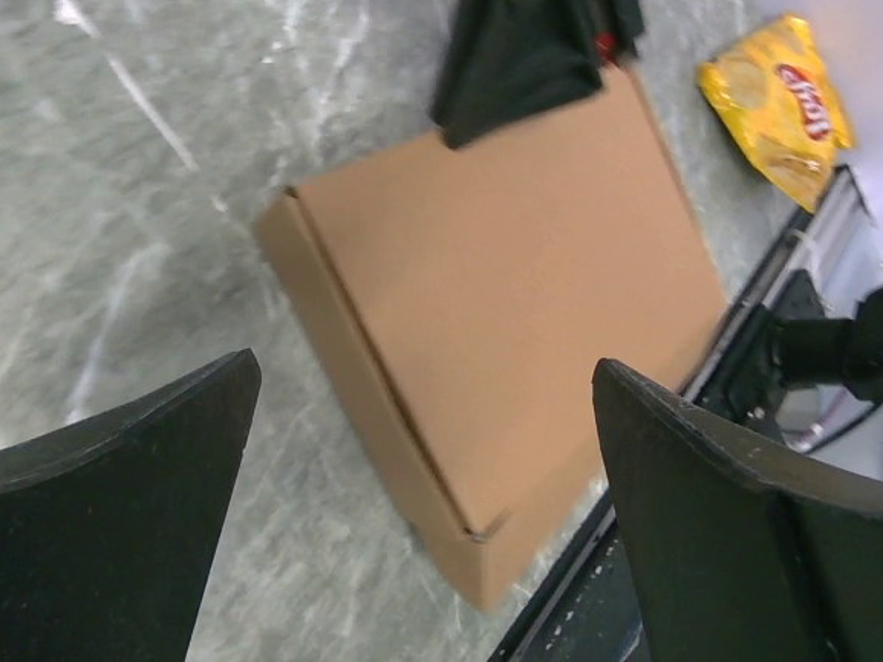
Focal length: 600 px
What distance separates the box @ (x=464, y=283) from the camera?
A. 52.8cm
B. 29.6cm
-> B
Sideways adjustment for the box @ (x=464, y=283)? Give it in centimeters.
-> right by 1.3cm
